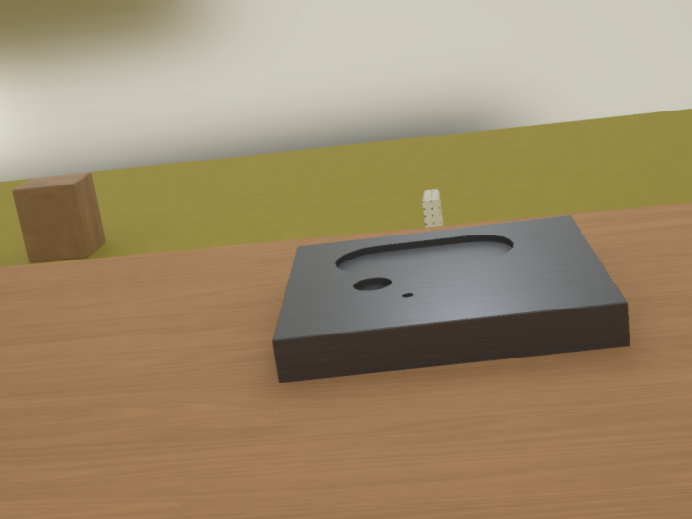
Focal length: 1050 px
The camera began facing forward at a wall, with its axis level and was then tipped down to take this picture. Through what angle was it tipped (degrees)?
17 degrees
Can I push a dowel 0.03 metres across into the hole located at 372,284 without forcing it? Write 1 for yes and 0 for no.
0
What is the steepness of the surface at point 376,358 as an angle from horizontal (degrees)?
90 degrees
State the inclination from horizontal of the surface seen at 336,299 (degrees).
0 degrees
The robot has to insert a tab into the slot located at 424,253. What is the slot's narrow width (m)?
0.05 metres
